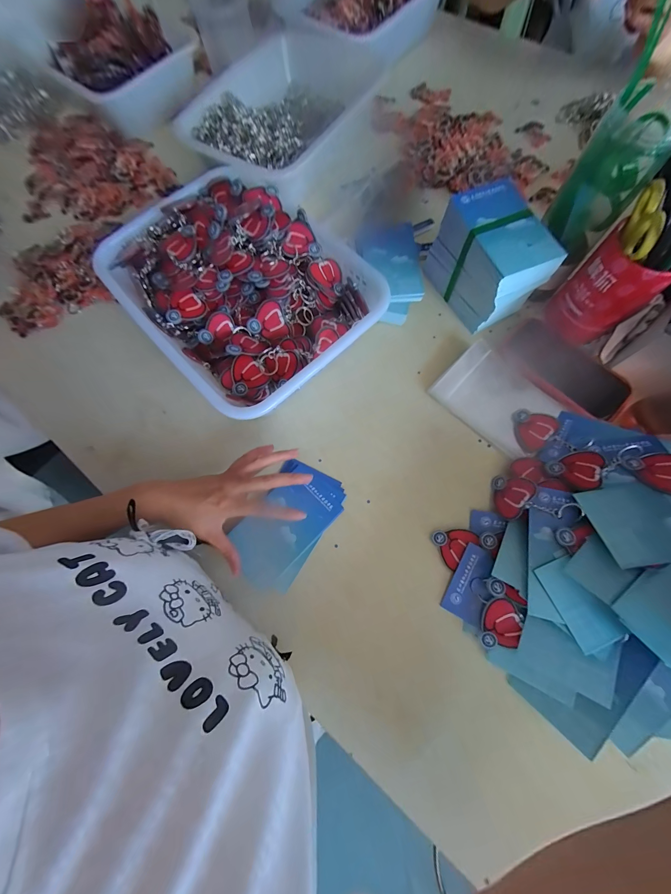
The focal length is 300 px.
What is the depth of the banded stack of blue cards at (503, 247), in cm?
40.1
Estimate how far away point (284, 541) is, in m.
0.364
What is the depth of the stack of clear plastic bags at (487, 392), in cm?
40.6
